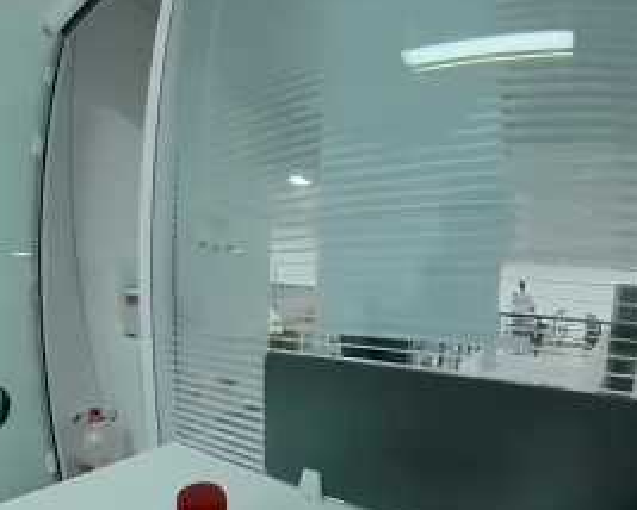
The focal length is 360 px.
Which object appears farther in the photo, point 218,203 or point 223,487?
point 218,203

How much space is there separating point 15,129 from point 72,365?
116.3 cm

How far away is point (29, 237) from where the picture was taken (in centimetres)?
133.2

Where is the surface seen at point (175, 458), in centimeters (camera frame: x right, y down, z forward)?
(-31.0, 42.0, 64.3)

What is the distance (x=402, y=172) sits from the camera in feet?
1.945

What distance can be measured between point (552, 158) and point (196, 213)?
2.261 ft

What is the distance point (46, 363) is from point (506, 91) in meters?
1.813

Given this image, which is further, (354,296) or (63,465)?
(63,465)

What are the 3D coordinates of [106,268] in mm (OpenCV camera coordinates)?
(-1183, 25, 1865)

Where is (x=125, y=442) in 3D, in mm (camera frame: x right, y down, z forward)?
(-1091, 985, 1647)

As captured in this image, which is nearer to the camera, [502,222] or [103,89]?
[502,222]

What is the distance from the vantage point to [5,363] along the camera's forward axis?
1151 millimetres

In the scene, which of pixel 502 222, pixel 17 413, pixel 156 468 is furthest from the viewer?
pixel 17 413

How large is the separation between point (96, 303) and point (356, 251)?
1.739 metres

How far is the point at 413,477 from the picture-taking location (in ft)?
1.446

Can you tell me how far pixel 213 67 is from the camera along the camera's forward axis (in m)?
0.827

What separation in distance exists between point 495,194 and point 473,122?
0.117 m

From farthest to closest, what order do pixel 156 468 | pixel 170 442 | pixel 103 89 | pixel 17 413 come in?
1. pixel 103 89
2. pixel 17 413
3. pixel 170 442
4. pixel 156 468

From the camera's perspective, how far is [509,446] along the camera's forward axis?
0.387 meters

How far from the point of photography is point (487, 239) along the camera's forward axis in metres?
0.517

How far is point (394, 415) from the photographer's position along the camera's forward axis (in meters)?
0.470

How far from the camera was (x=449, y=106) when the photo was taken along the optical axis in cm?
56.0

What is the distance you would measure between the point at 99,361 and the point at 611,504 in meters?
2.142
